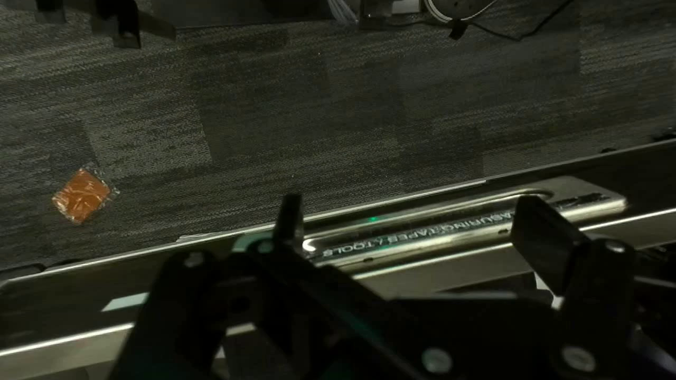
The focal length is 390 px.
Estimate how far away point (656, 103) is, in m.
1.00
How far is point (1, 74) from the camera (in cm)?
93.8
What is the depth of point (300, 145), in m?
1.01
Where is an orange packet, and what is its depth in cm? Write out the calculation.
Pixel: (82, 195)
Edges: (67, 183), (96, 210)
Size in the image = √((96 − 67)² + (210 − 183)²) = 40 px
Real size ≈ 10.0 cm
Depth = focal length × real size ÷ size in the image = 390 × 10.0 ÷ 40 = 97.5 cm
